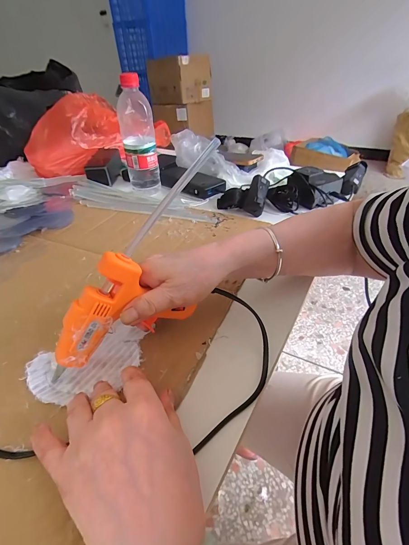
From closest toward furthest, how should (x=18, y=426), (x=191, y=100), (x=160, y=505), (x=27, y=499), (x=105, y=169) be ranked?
(x=160, y=505)
(x=27, y=499)
(x=18, y=426)
(x=105, y=169)
(x=191, y=100)

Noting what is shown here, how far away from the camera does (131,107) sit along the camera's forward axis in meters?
0.531

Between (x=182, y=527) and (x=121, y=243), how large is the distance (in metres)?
0.393

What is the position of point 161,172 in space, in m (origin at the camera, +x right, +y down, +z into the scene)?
(-0.096, -0.224, 0.659)

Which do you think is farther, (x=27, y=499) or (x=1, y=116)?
(x=1, y=116)

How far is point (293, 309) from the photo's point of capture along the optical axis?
0.363 m

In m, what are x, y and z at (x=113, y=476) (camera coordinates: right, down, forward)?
(-0.052, 0.117, 0.167)

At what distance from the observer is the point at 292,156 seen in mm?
2622

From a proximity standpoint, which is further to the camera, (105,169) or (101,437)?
(105,169)

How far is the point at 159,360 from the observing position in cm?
29.4

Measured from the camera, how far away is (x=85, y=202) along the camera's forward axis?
0.601m

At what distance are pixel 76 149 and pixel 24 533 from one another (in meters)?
0.751

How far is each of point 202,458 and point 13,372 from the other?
0.667 feet

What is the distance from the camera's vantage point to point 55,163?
734mm

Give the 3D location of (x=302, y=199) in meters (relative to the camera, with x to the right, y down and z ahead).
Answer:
(0.184, -0.138, 0.548)

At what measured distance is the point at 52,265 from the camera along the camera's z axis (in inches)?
17.16

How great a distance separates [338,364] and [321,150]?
2.055 m

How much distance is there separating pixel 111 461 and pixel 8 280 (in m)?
0.346

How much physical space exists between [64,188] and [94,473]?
617mm

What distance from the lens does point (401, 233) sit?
0.901 feet

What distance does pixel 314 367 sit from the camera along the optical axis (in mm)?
1185

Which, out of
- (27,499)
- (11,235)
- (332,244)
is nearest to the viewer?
(27,499)

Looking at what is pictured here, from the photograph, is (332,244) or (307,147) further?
(307,147)
